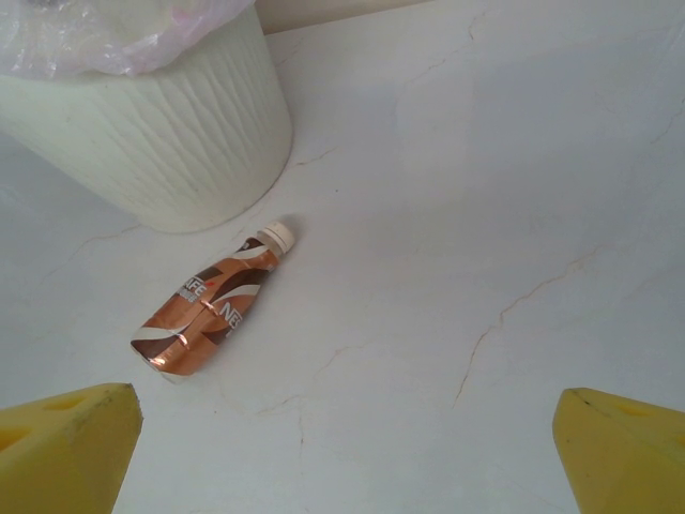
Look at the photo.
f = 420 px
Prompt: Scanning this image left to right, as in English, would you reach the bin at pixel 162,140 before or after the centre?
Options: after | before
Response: before

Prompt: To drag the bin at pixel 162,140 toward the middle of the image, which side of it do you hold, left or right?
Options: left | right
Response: right

